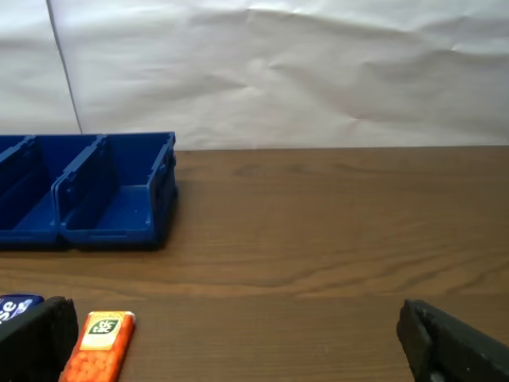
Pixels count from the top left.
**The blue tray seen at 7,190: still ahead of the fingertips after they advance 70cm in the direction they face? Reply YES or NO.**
NO

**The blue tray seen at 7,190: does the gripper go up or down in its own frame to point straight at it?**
down

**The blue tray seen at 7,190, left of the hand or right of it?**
left

